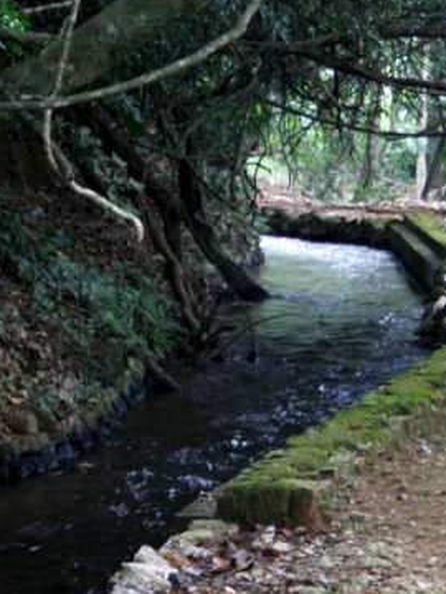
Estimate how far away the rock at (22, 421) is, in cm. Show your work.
Edges: (5, 420), (38, 420)
True size ≈ 24.0 cm
Size in the image = 38 - 5 = 33 px
Focal length ≈ 1060 px
Distance = focal length · true size / size in the image = 1060 · 24.0 / 33 = 770.9 cm
